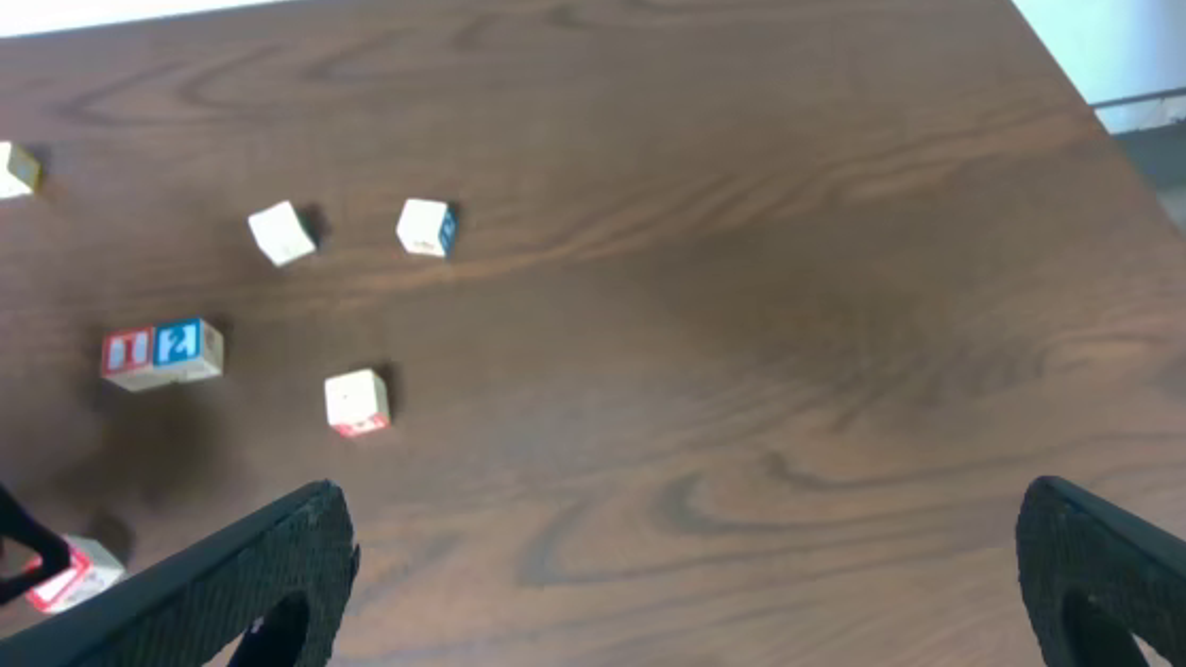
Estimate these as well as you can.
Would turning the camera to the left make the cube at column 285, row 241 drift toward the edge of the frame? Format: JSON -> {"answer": "no"}
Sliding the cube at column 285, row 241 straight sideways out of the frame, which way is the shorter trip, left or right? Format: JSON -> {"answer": "left"}
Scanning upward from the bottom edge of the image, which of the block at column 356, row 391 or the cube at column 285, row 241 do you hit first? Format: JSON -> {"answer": "the block"}
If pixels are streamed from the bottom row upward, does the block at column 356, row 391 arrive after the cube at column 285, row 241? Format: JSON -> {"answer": "no"}
